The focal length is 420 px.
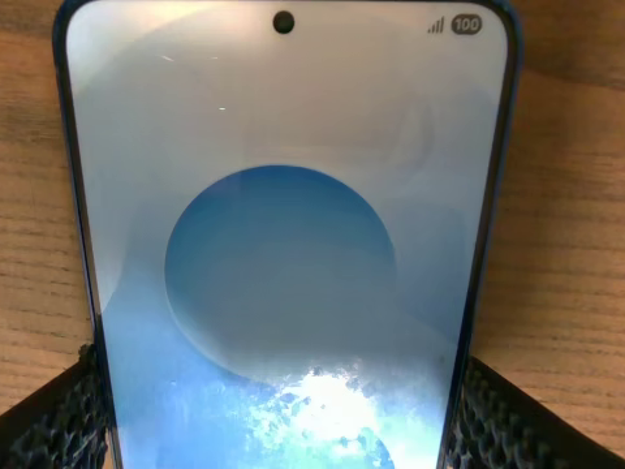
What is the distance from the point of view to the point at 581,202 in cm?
8.6

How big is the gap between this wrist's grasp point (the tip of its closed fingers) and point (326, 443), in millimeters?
17

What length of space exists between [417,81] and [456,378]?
59 mm

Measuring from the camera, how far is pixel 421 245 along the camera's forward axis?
82 millimetres

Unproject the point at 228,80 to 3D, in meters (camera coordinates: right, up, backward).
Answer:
(-0.014, 0.026, -0.071)

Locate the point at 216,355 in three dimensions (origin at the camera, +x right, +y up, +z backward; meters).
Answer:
(-0.020, -0.026, -0.089)

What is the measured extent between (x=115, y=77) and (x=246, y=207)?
0.105 feet

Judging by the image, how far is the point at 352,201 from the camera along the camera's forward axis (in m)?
0.078

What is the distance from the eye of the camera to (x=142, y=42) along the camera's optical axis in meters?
0.069

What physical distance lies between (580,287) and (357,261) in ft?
0.161

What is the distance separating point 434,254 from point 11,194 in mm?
85

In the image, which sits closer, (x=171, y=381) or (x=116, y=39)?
(x=116, y=39)

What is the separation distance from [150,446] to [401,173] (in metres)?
0.081

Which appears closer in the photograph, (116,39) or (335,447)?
(116,39)

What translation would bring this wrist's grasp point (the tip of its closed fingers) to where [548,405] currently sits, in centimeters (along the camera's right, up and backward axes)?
(6.3, -0.6, -0.7)

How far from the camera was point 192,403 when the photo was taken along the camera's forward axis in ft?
0.301

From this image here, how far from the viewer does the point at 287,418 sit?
0.308 ft

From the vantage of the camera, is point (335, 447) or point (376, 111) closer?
point (376, 111)

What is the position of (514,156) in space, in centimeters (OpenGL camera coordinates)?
(3.8, 1.5, -8.3)

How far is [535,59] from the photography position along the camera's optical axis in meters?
0.078

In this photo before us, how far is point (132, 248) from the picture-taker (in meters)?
0.080

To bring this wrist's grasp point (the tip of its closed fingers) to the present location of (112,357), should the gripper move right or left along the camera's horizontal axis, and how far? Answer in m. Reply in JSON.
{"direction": "left", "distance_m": 0.035}

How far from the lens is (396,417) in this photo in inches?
3.67
